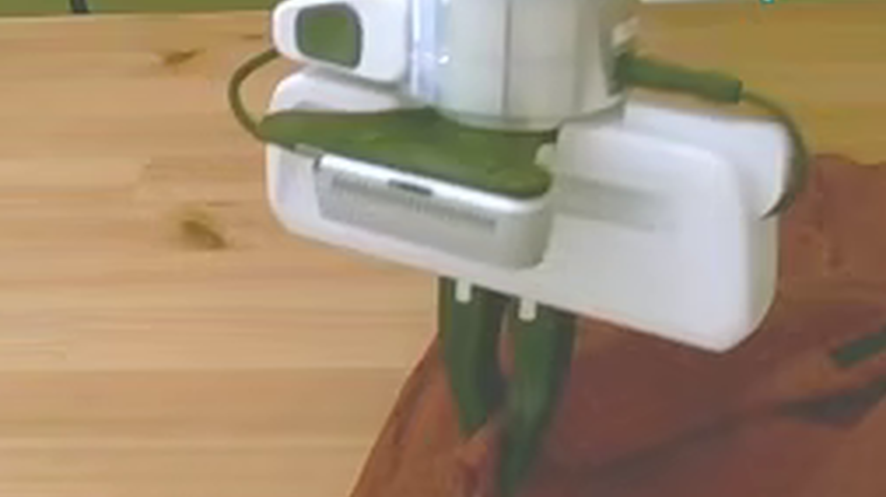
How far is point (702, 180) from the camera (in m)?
0.453
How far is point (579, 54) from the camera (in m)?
0.451
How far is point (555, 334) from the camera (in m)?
0.509
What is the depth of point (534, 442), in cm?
53.6
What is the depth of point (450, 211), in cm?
50.6
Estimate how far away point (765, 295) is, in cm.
46.1
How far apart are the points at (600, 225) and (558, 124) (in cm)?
3.8
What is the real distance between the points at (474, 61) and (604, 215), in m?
0.073
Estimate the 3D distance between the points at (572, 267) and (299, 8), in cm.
13.4
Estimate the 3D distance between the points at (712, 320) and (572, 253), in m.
0.054
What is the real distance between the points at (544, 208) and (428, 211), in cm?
4.8
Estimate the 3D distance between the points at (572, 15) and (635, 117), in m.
0.042
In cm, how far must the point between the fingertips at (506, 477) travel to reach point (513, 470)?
1.9
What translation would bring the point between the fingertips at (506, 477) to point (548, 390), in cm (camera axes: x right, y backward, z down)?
1.6, 2.8, -4.1
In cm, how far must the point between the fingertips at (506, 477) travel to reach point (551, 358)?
6.9
